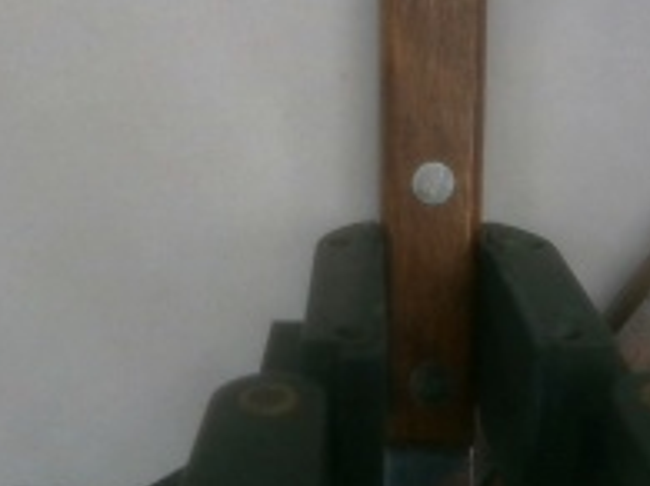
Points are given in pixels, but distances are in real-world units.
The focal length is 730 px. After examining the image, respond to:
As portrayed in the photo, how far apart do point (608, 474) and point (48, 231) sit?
0.094 m

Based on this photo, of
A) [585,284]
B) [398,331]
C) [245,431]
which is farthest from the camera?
[585,284]

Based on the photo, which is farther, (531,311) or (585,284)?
(585,284)

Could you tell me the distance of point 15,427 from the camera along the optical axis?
4.77 inches

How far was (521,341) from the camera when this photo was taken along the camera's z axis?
7.0cm

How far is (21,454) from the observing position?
4.76 inches

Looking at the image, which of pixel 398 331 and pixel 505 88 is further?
pixel 505 88

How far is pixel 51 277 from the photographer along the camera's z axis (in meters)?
0.121

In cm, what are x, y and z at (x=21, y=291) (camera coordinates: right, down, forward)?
(-4.9, 0.8, 12.1)

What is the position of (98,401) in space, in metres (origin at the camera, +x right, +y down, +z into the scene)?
(-0.037, 0.026, 0.120)

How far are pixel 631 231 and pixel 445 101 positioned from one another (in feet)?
0.152

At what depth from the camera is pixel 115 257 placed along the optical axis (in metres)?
0.120

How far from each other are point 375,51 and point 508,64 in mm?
22

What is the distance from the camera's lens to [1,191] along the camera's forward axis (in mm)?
122

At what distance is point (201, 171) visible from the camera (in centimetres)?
11.9

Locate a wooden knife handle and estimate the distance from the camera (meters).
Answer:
(431, 84), 0.085 meters

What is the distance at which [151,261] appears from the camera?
120 mm

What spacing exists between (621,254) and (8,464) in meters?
0.105
